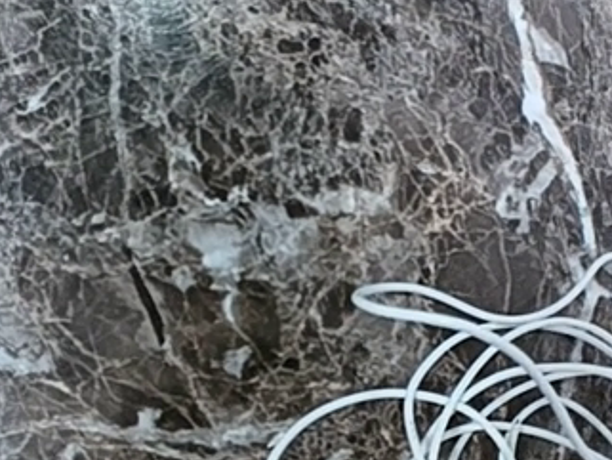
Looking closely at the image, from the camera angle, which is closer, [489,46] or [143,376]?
[143,376]

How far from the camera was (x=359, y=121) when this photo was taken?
0.14 metres

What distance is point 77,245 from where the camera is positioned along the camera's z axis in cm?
13.1

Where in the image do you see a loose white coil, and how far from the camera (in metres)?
(555, 436), 0.144 metres

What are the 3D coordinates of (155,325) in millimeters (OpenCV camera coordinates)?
(-31, 20, 132)

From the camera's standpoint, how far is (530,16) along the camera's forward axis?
15.6cm

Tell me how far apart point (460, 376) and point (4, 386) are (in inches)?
3.94

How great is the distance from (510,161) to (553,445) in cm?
6.9

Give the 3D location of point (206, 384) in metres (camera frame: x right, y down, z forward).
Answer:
(-0.021, 0.032, 0.133)

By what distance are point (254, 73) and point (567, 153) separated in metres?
0.08

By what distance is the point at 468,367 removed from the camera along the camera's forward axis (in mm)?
143

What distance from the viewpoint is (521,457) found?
0.14 metres

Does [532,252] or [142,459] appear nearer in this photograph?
[142,459]

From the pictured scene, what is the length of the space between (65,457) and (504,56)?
0.14 metres

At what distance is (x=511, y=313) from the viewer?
0.15 m

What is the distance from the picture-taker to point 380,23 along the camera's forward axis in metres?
0.15

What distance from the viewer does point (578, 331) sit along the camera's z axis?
0.15 m
